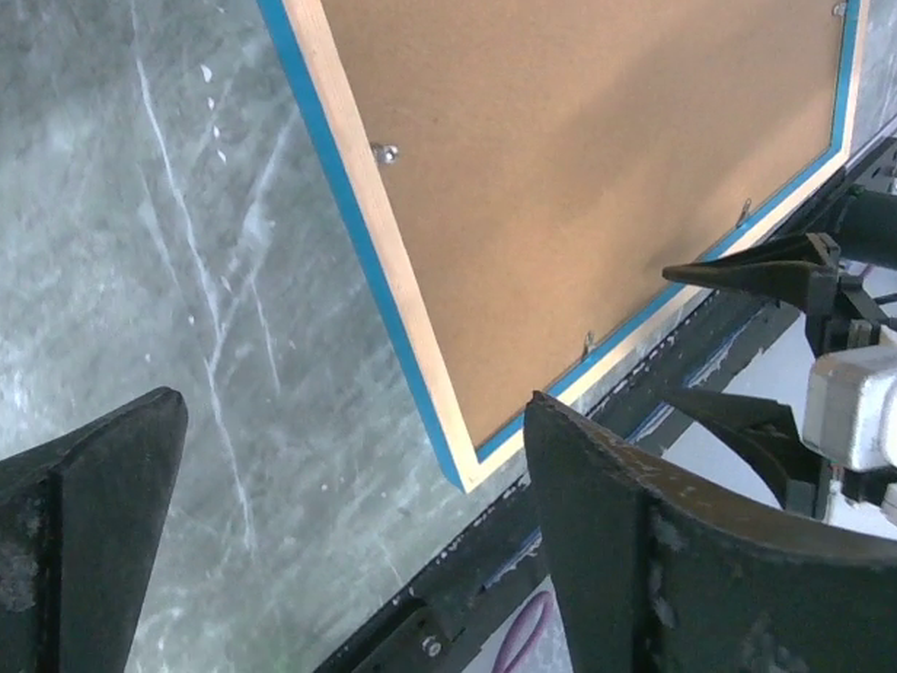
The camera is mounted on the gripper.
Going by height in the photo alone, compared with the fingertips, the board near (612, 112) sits higher.
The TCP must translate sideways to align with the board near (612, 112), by 13.8 centimeters to the right.
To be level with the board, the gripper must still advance 24.2 centimeters.
